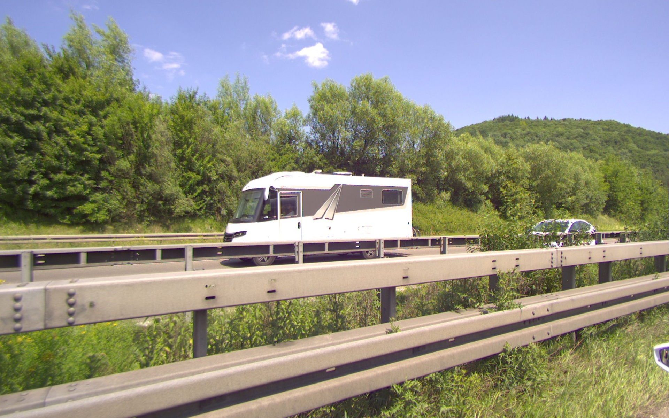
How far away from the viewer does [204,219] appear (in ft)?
72.1

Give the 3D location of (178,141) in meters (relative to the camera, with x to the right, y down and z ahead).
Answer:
(-10.27, -4.34, 22.20)

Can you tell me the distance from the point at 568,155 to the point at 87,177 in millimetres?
58037

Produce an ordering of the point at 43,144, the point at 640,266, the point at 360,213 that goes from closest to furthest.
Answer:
the point at 640,266
the point at 360,213
the point at 43,144

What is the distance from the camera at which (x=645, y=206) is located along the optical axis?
187 ft

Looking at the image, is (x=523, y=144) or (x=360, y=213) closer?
(x=360, y=213)

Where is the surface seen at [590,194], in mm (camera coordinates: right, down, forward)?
(37425, -2411, 50722)

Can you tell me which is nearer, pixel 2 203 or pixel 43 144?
pixel 2 203

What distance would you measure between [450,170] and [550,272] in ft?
125

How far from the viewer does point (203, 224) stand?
849 inches

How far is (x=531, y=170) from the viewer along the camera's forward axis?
44661mm

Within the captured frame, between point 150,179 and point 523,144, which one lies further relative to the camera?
point 523,144

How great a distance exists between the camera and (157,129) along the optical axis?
22.9 metres

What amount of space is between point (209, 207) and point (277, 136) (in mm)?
8319

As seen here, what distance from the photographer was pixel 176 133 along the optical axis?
880 inches

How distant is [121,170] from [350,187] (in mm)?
15424

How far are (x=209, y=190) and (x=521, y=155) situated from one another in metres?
39.9

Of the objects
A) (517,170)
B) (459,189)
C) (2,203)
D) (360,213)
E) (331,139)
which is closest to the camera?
(360,213)

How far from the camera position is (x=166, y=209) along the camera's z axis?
21552 mm

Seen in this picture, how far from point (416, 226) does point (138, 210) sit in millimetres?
16779

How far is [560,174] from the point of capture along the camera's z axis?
43.5 metres

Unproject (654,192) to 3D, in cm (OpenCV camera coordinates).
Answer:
(5629, -322, 6082)

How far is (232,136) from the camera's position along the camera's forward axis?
2371 centimetres
